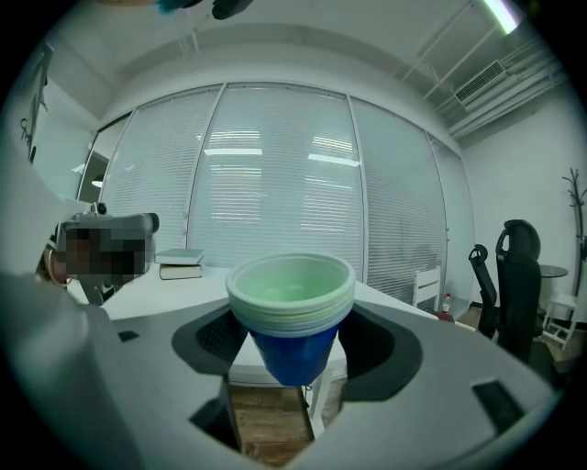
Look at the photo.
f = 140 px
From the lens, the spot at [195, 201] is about 0.708 metres away.
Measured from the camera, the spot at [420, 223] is 0.890 metres away.
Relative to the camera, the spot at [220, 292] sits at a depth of 0.368 metres.
